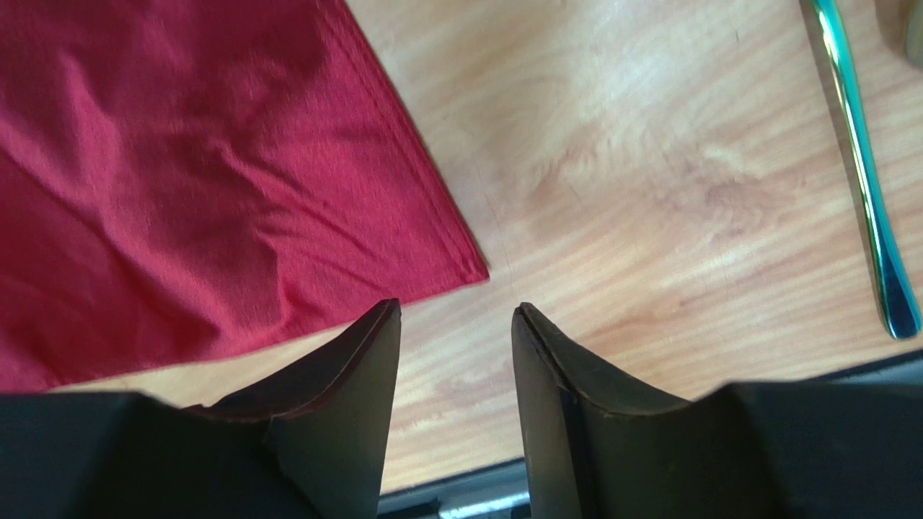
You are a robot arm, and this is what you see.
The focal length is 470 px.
Question: How far is the slim shiny utensil handle @ <895, 293> laterally from where the fingertips are?
Answer: Measured left/right from the fingertips, the slim shiny utensil handle @ <895, 293> sits 0.160 m right.

Question: How far is the slim shiny utensil handle @ <895, 293> beyond where the jaws currently end, along the gripper axis?
Answer: The fingertips would draw even with the slim shiny utensil handle @ <895, 293> after a forward move of 0.015 m.

